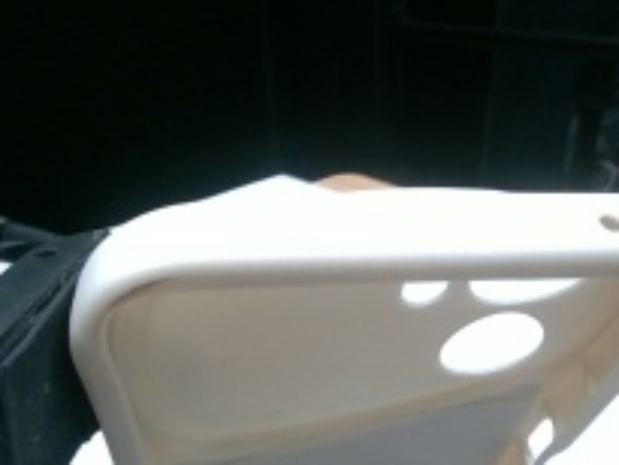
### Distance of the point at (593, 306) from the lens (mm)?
92 millimeters

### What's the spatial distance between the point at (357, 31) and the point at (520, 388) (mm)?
1615 millimeters

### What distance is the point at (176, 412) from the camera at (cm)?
8.8 centimeters

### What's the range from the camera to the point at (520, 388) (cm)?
10.3 centimeters

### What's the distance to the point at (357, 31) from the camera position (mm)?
1629 millimeters

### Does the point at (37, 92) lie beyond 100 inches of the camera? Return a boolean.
False

